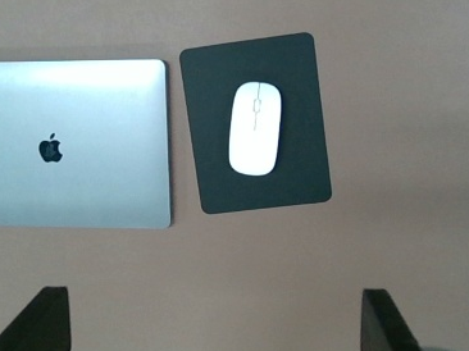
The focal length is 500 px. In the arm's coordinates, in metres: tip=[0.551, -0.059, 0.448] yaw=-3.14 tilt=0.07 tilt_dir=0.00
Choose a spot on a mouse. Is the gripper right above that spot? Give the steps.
Mouse: at (256, 127)
Where the gripper would land: (263, 147)
Gap right in the image: about -0.008 m
Gap up in the image: about 0.024 m
Image right, in the arm's axes = (cos(yaw), sin(yaw)) = (cos(-3.14), sin(-3.14)) = (-1.000, -0.002)
Image up, in the arm's axes = (-sin(yaw), cos(yaw)) = (0.002, -1.000)
Move = gap right * image right + gap up * image up = -0.008 * (-1.000, -0.002) + 0.024 * (0.002, -1.000) = (0.008, -0.024) m
Target = tip + move = (0.551, -0.059) + (0.008, -0.024) = (0.559, -0.083) m
Length of the move = sqrt(0.008^2 + (-0.024)^2) = 0.025 m
Lined up (within 0.02 m)? 0.025 >= 0.02, so no
